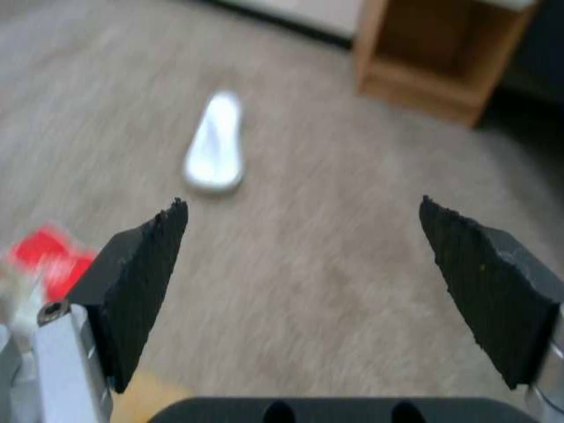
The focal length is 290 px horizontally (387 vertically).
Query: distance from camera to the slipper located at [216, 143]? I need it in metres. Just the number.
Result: 0.576
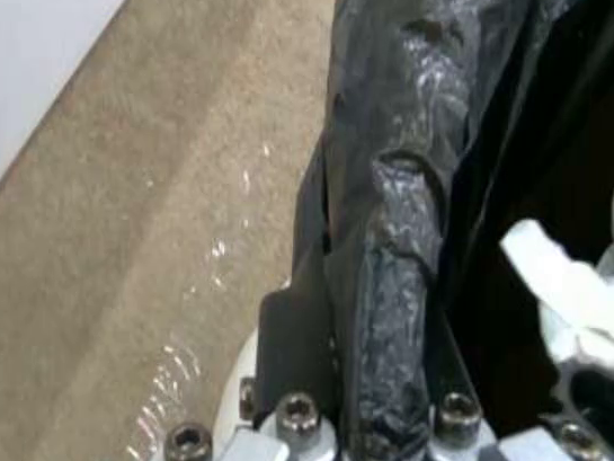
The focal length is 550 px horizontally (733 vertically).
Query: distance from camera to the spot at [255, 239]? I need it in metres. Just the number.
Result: 0.587
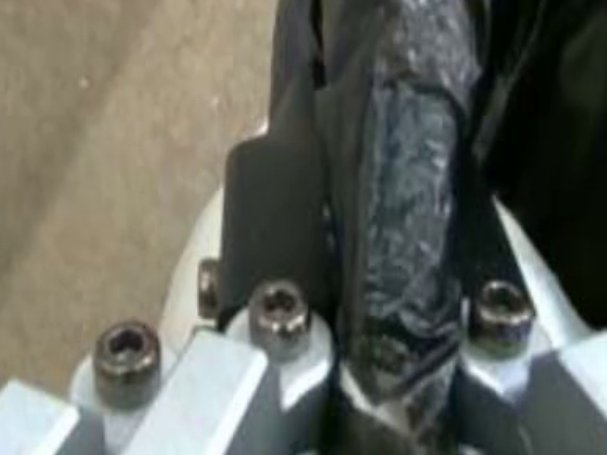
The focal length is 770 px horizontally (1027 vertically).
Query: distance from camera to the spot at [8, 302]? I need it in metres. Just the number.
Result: 0.511
